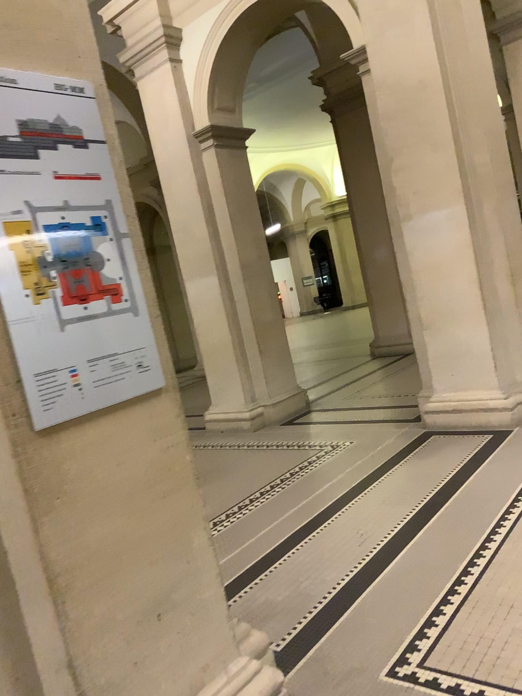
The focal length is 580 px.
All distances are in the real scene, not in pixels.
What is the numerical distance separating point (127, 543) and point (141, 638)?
264 mm

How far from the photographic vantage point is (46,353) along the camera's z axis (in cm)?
147

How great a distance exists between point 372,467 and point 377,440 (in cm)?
71

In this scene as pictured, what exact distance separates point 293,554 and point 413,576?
710 millimetres

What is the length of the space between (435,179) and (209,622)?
12.2 feet

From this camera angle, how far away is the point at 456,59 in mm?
4426

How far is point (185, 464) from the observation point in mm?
1784

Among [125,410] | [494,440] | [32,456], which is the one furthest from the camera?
[494,440]

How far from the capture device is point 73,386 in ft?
4.97

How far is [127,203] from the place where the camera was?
1771mm

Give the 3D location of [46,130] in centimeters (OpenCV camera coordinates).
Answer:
(-57, -56, 154)

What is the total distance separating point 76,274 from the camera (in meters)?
1.56

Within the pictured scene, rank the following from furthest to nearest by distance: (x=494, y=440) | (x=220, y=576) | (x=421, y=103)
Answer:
1. (x=421, y=103)
2. (x=494, y=440)
3. (x=220, y=576)

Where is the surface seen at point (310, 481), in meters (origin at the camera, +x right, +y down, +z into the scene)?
(0.36, 1.02, 4.19)

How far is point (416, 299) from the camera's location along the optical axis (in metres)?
4.79

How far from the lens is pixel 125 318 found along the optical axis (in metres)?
1.67

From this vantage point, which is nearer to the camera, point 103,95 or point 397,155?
point 103,95

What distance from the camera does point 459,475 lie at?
3648 millimetres

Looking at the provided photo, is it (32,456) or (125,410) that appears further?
(125,410)

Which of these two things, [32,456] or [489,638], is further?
[489,638]

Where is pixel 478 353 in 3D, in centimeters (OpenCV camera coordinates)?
(170, 10, 451)

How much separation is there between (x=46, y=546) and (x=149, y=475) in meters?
0.35

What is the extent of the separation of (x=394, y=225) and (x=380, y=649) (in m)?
3.47
